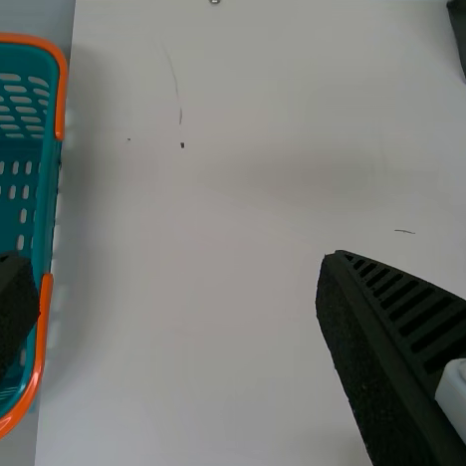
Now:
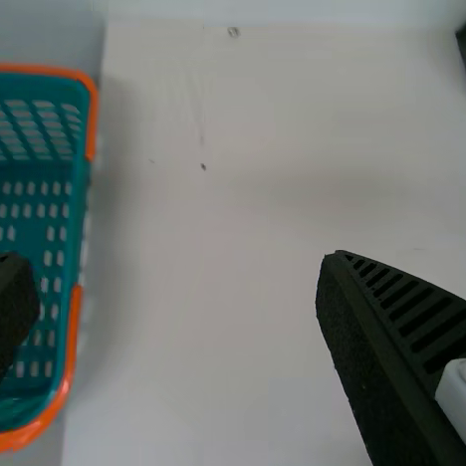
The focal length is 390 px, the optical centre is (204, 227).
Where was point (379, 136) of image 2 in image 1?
[367, 114]
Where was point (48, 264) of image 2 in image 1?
[20, 248]
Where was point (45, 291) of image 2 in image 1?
hidden
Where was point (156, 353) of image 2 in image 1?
[132, 342]
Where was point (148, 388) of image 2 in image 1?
[124, 379]
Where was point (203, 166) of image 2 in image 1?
[182, 146]
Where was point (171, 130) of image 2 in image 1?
[148, 106]
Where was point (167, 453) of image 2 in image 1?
[144, 445]
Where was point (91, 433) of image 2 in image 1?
[64, 426]
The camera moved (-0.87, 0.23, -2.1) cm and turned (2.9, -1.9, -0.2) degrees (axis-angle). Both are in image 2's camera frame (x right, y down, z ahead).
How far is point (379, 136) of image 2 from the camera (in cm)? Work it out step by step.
Match in image 1: (367, 114)
Lens distortion: small
Corrected for the turn = (367, 114) rotated by (-2.9, 1.9, 0.2) degrees = (380, 134)
Shift in y = 134 − 136 = -2 px, too small to triangulate
Depth ≈ 47.4 cm
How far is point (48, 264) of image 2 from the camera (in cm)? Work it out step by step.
Match in image 1: (20, 248)
Lens distortion: small
Corrected for the turn = (20, 248) rotated by (-2.9, 1.9, 0.2) degrees = (35, 267)
Shift in x = 35 − 48 = -13 px
Pixels from centre = 35 − 204 = -169 px
Depth = (focal length × move right − pixels from centre × move ahead) ÷ shift = (390 × (-0.87) − (-169) × (-2.1)) ÷ (-13) = (-339.3 − 354.9) ÷ (-13) = -694.2 ÷ (-13) = 53.4 cm
